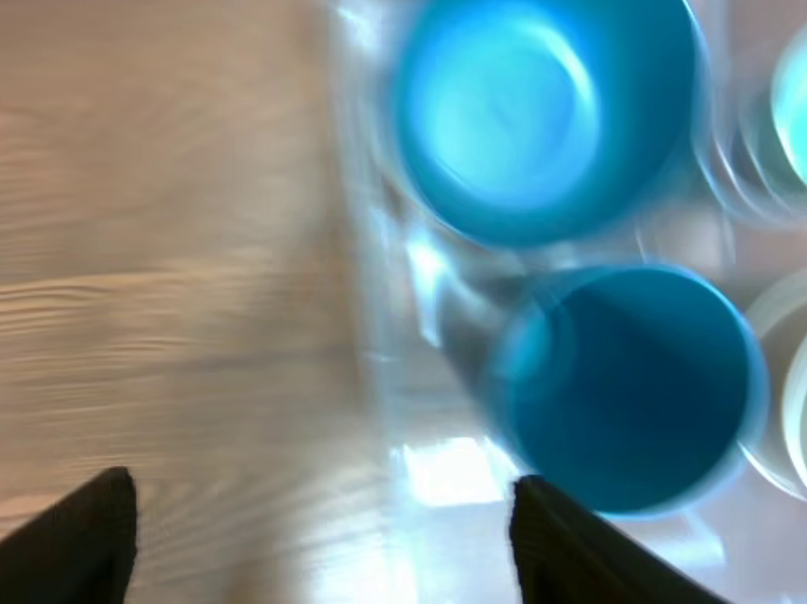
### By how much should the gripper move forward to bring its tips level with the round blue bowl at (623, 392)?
5.3 in

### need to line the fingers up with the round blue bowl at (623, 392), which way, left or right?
right

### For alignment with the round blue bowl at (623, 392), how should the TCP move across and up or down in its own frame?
5.2 in right / 2.9 in down

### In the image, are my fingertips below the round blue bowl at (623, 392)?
yes

